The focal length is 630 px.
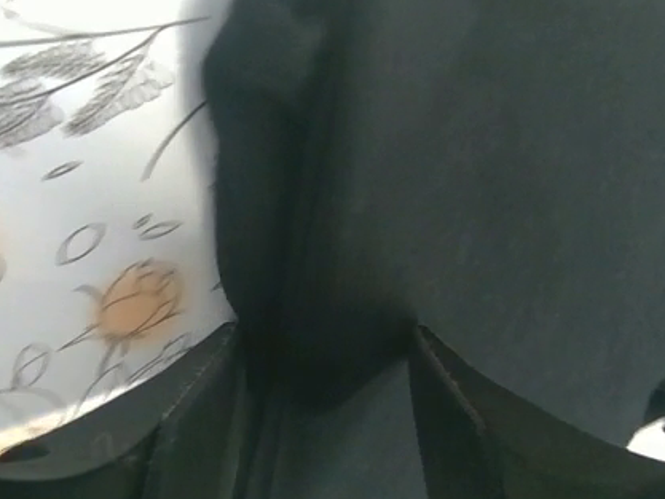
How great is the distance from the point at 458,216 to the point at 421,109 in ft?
0.103

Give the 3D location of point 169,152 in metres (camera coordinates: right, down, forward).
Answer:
(-0.030, -0.018, 0.117)

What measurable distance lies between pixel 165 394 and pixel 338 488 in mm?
90

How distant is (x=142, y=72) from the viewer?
107 millimetres

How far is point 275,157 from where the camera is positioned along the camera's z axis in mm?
120

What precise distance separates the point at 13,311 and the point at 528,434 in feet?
0.307

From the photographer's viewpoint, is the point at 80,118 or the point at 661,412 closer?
the point at 80,118

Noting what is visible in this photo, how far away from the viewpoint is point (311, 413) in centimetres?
14.9

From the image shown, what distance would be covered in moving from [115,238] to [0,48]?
0.130 feet

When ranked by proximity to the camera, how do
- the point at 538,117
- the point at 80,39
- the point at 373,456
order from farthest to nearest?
the point at 373,456 > the point at 538,117 > the point at 80,39

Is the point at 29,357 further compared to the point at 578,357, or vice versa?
the point at 578,357

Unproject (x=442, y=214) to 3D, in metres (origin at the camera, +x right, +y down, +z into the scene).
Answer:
(0.025, -0.008, 0.141)

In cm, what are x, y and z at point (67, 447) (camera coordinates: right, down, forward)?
(-3.2, 2.4, 7.5)

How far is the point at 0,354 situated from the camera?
120 mm

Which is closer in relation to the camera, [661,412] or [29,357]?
[29,357]

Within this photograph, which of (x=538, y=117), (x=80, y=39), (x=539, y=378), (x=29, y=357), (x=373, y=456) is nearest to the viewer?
(x=80, y=39)

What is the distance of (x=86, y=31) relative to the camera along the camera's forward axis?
99 millimetres

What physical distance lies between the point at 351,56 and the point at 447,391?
0.059 m

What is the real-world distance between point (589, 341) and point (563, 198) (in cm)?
7.4

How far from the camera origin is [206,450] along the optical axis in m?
0.107

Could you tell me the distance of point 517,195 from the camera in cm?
15.4

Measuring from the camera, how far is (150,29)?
10.4 cm

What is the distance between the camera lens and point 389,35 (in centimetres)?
11.0
